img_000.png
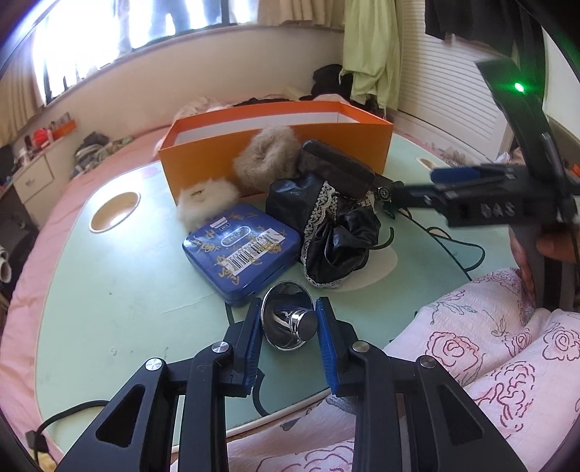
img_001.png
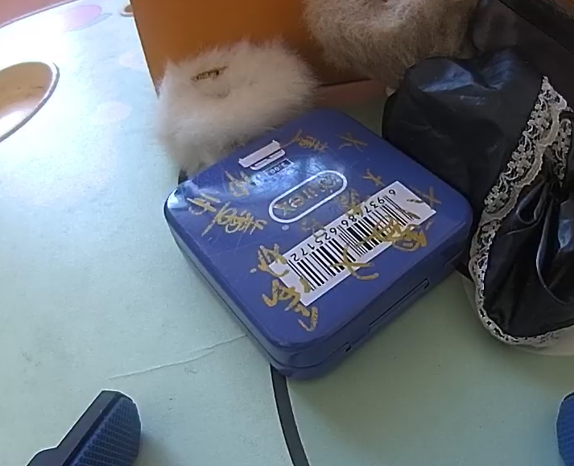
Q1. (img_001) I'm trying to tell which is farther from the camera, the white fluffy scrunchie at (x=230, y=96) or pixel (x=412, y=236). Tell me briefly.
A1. Farther: the white fluffy scrunchie at (x=230, y=96)

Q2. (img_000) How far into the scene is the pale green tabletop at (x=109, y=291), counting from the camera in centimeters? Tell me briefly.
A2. 13.5 centimeters or so.

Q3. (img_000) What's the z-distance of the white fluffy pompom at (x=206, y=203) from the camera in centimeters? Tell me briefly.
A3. About 16.4 centimeters from the camera.

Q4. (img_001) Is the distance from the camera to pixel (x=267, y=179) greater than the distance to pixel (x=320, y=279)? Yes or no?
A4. yes

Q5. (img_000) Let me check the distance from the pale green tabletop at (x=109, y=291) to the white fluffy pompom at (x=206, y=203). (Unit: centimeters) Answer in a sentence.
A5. The distance is about 11.1 centimeters.

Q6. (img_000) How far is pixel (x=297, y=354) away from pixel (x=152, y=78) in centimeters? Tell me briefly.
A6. About 149.3 centimeters.

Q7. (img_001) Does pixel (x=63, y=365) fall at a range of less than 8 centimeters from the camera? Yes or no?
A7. no

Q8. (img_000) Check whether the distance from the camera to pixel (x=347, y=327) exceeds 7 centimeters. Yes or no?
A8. yes

